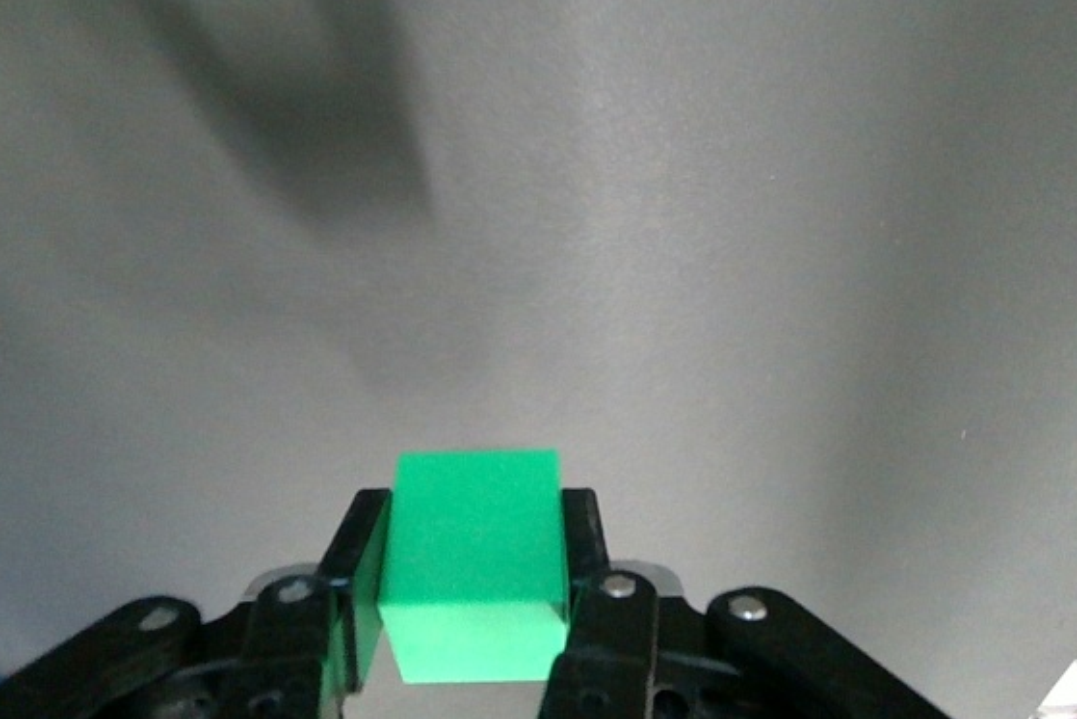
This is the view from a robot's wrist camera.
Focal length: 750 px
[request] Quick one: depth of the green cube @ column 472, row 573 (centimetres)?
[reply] 13 centimetres
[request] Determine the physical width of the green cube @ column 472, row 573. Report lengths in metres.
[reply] 0.03 metres
